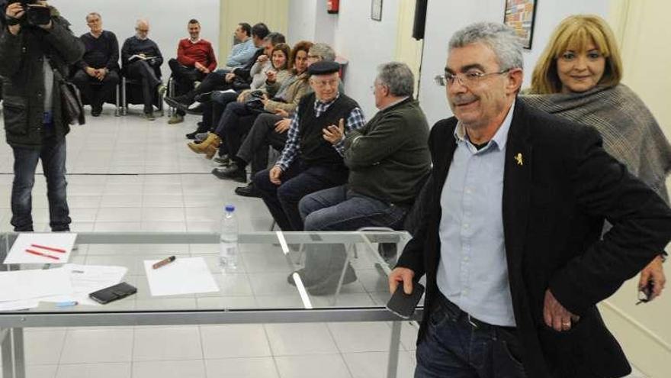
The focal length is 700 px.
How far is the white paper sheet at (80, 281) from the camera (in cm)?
205.1
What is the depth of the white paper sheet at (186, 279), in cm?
213.1
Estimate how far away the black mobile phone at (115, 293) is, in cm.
196.5
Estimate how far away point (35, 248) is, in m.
2.27
